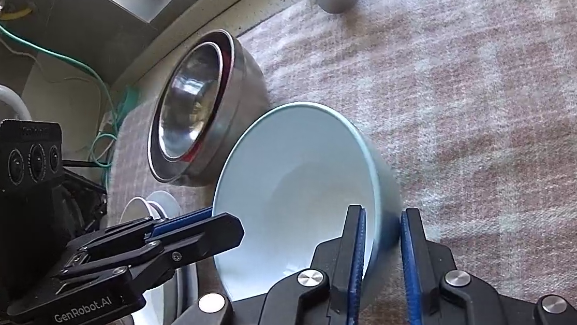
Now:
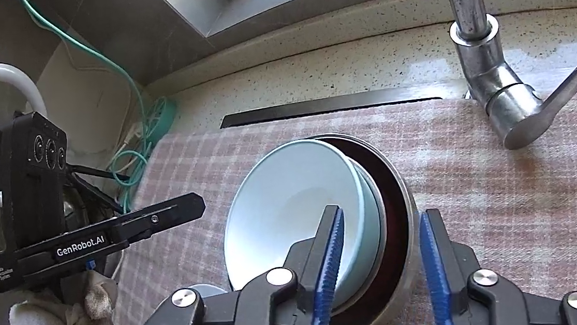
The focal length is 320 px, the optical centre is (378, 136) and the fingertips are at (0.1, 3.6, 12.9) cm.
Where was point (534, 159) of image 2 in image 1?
[357, 16]
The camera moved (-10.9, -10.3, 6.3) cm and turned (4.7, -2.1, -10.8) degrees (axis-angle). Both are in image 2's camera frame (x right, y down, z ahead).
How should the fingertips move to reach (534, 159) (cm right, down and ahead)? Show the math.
Same point in image 1: (357, 16)
Lens distortion: too large to triangulate
Depth ≈ 22.2 cm
Right of the camera ≈ 11.9 cm
Down from the camera ≈ 1.8 cm
Offset = (right, down, depth) - fingertips = (11.9, 1.8, 22.2) - (0.1, 3.6, 12.9) = (11.8, -1.8, 9.3) cm
Between the fingers? no
